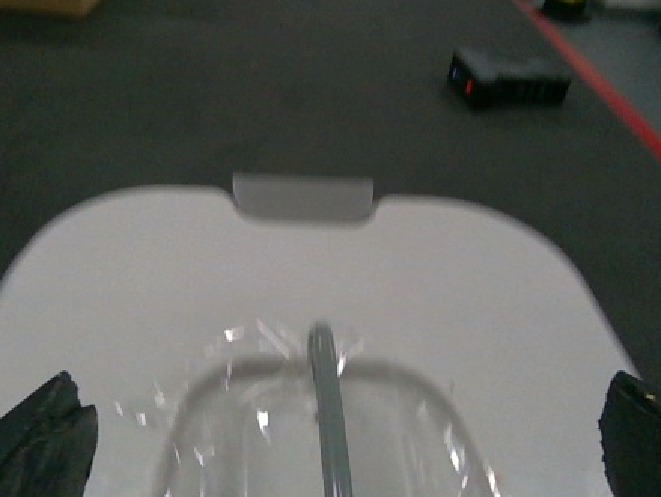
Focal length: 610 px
camera to pixel (402, 351) longer than camera to pixel (103, 185)?
=> no
Estimate how far from the lens pixel (237, 107) is. Answer in a sentence.
=> I'd say 0.741m.
Kindly provide the distance between pixel (487, 131) and pixel (237, 107). Answer in a sentence.
=> My estimate is 0.307m.
Pixel (487, 131) and pixel (426, 389): which is further from the camera? Answer in a sentence.
=> My answer is pixel (487, 131).
